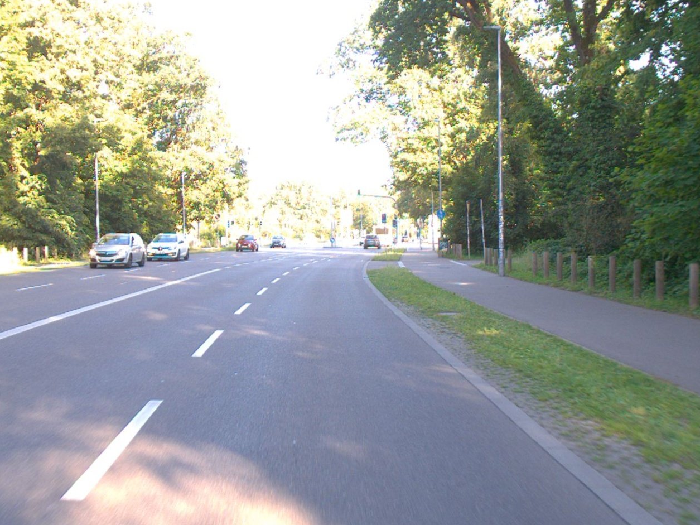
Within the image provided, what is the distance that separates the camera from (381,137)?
243 ft

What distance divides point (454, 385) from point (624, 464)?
3.16m

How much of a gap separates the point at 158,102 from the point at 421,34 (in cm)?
4604

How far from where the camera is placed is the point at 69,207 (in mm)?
53867

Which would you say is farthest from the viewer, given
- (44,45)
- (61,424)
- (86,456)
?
(44,45)

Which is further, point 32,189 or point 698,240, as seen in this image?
point 32,189

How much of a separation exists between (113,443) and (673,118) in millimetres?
15689

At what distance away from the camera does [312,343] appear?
41.5 feet

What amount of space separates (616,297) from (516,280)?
25.7ft

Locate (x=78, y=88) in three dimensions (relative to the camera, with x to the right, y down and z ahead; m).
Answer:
(-17.52, -10.69, 57.18)

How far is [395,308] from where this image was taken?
1902cm

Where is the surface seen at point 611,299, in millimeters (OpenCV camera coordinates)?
(5797, 785, 20208)

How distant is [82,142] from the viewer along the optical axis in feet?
161

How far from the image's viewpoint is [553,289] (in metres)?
23.8

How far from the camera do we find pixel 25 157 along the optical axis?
2035 inches

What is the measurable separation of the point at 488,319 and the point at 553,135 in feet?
65.4

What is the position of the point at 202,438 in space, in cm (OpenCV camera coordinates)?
(-110, 125, 673)

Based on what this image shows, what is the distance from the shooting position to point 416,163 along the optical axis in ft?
239

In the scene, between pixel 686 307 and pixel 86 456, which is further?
pixel 686 307

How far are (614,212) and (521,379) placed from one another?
69.3 feet

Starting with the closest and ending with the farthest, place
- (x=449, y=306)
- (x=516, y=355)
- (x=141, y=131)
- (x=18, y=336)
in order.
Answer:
(x=516, y=355) < (x=18, y=336) < (x=449, y=306) < (x=141, y=131)

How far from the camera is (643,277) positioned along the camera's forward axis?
2035 centimetres
